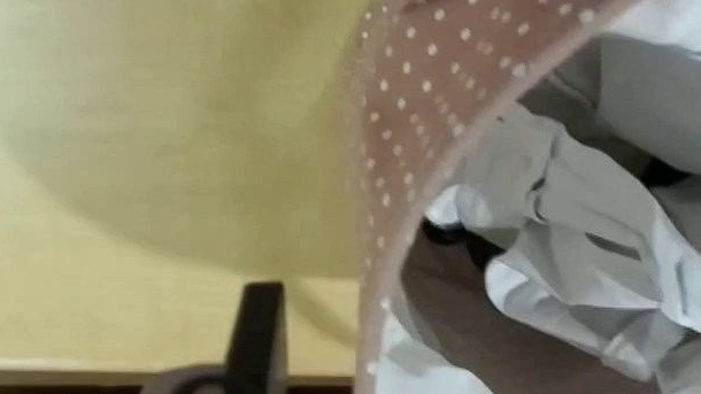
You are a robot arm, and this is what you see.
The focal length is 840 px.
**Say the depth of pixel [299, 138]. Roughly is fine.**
752mm

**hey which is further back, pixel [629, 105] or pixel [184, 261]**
Pixel [184, 261]

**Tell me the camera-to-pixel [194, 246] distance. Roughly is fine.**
789mm

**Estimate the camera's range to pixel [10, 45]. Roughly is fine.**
731mm

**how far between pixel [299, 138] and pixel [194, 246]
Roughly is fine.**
145mm

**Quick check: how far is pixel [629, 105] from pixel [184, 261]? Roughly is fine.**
439mm

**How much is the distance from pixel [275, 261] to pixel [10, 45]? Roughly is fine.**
296mm

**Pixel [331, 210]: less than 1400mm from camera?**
Yes

